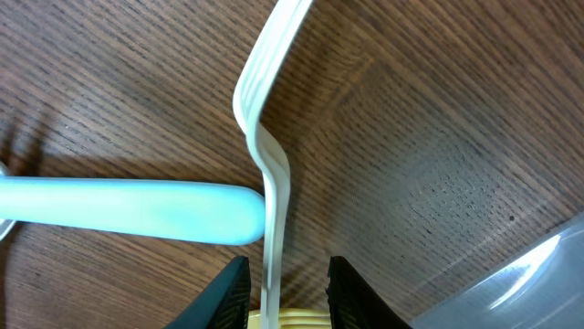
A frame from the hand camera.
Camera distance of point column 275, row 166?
3.5 inches.
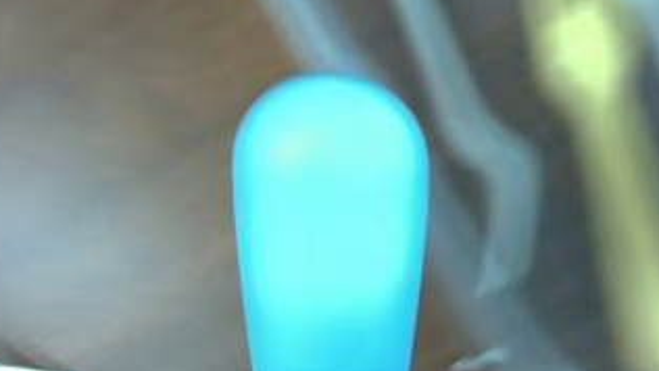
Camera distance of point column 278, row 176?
3.0 inches.
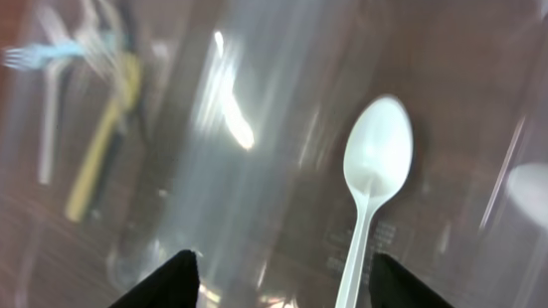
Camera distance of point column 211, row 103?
9.7 inches.
